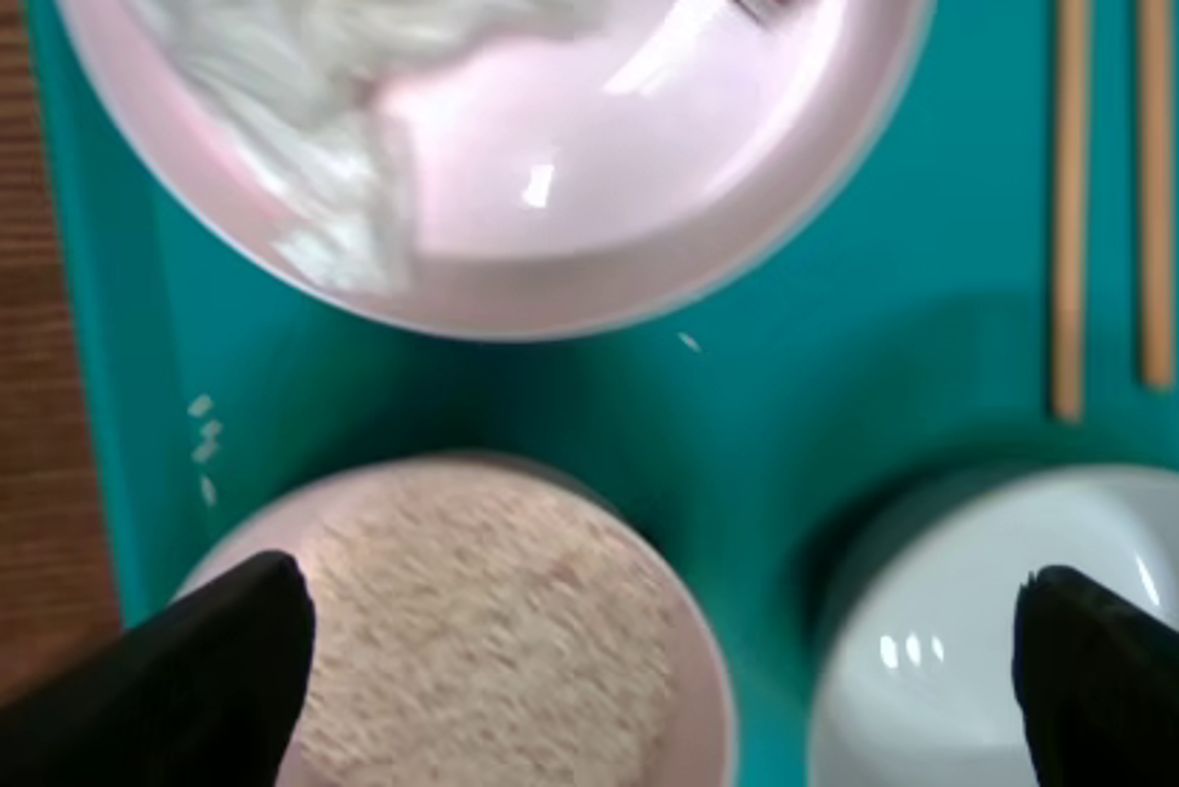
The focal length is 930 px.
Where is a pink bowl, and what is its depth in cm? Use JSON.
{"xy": [629, 152], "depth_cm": 21.6}
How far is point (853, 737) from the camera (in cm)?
22.7
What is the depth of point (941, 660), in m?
0.236
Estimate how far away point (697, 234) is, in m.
0.214
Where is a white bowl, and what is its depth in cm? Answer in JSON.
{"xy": [921, 720], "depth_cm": 23.8}
